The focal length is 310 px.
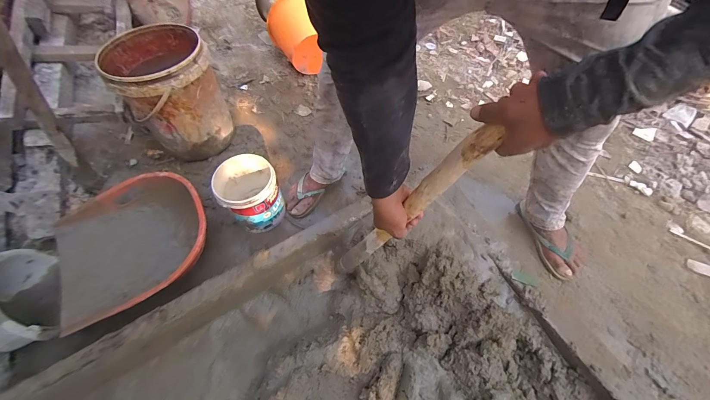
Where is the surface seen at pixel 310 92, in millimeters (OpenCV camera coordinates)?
(-196, -471, 1349)

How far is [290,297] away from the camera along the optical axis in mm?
888

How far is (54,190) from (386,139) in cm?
120.6

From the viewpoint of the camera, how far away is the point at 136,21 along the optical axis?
4.848 feet

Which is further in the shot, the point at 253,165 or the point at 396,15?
the point at 253,165

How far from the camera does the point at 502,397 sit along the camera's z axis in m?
0.649

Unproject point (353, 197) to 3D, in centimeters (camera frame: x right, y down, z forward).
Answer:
(-0.5, -0.8, 104.9)

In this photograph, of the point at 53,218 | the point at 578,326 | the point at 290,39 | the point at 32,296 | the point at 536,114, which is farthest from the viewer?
the point at 290,39

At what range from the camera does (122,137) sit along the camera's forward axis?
125.0cm

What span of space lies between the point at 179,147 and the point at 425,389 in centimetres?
106.6

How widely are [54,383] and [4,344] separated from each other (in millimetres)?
221

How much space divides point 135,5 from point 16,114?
761 millimetres

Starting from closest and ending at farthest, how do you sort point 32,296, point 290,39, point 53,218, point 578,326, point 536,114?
point 536,114 → point 578,326 → point 32,296 → point 53,218 → point 290,39

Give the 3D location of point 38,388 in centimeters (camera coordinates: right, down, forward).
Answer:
(-71.0, 42.1, 68.7)

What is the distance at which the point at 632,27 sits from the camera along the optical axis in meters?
0.455

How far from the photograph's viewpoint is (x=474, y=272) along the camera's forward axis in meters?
0.790

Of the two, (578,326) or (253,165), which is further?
(253,165)

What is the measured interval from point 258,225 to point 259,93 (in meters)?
0.695

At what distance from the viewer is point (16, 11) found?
4.064ft

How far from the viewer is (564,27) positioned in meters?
0.480

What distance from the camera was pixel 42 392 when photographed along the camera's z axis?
673mm

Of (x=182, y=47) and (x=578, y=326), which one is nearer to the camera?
(x=578, y=326)

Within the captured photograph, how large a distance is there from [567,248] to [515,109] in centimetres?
77.0
